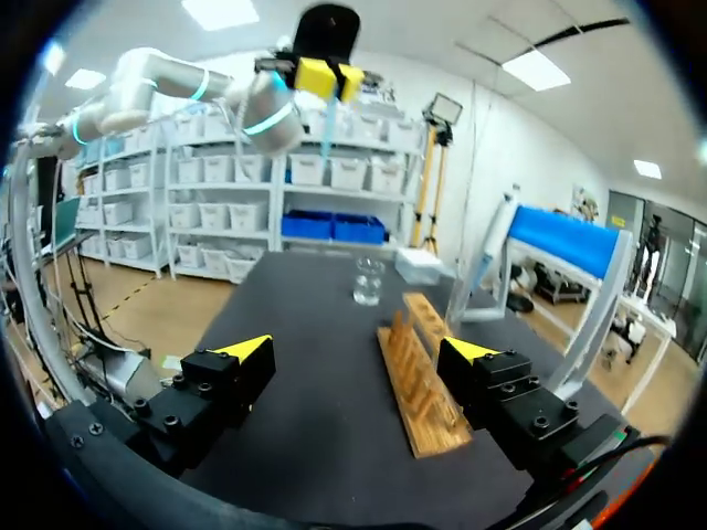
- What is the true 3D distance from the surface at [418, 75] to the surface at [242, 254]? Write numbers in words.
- two hundred seventy-one centimetres
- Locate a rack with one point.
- [420, 374]
